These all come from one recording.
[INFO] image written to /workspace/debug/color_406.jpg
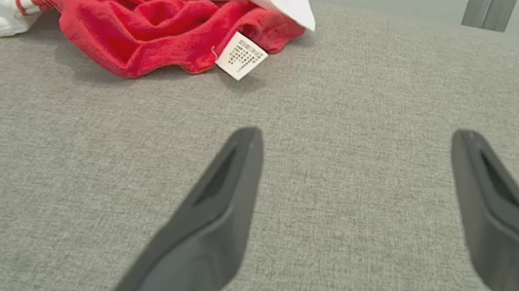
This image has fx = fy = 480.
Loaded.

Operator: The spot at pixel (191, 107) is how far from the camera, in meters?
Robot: approximately 0.294 m
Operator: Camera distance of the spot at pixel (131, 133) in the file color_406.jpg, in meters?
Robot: approximately 0.278 m
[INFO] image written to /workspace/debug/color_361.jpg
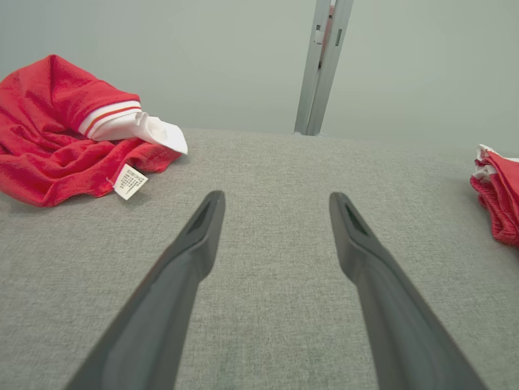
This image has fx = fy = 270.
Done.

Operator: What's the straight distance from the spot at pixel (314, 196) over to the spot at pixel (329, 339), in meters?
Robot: approximately 0.140 m
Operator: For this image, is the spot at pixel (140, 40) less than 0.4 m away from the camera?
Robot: no
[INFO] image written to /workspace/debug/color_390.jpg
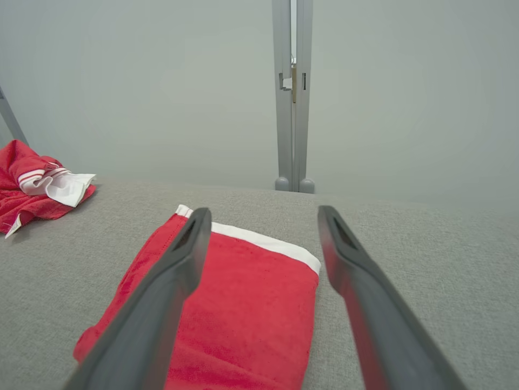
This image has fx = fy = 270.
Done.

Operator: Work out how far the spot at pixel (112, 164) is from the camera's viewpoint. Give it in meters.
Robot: approximately 0.904 m
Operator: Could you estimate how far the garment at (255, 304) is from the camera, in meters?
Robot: approximately 0.206 m
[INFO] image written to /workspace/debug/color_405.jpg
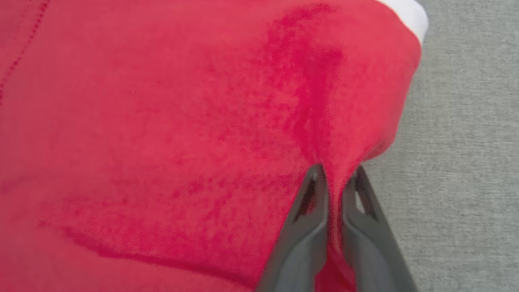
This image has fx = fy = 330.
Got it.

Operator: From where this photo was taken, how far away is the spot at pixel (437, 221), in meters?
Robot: approximately 0.126 m
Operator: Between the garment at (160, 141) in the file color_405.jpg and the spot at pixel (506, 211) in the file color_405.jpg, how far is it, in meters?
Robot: approximately 0.143 m
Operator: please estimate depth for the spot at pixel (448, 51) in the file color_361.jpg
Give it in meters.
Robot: approximately 0.612 m
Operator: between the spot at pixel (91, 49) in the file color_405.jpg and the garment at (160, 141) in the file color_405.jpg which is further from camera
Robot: the spot at pixel (91, 49) in the file color_405.jpg
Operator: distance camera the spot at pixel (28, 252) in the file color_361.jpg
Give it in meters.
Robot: approximately 0.197 m
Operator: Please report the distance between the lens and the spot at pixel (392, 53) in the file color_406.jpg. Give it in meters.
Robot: approximately 0.361 m
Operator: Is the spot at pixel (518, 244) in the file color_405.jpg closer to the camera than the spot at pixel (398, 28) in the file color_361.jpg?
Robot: yes
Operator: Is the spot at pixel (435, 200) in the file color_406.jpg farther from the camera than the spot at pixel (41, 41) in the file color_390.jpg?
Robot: no
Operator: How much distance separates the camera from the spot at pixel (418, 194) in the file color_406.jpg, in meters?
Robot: approximately 0.242 m
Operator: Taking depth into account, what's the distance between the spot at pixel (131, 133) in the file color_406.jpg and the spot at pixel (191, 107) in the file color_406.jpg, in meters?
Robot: approximately 0.038 m
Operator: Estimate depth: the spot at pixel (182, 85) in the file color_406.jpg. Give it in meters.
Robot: approximately 0.312 m
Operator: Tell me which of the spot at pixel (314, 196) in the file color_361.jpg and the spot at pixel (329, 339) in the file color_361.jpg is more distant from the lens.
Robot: the spot at pixel (314, 196) in the file color_361.jpg
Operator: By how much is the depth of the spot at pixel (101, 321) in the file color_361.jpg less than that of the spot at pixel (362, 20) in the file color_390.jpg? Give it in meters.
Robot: 0.346 m
